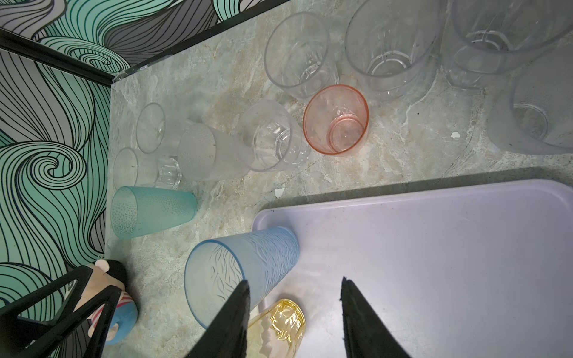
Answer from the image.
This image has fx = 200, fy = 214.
The in-plane displacement between the gripper axis and the pink tumbler near (336, 119) amounts to 6.5 centimetres to the right and 2.5 centimetres up.
For the fingertips to be even with the pink tumbler near (336, 119), the arm must advance 23.6 centimetres.
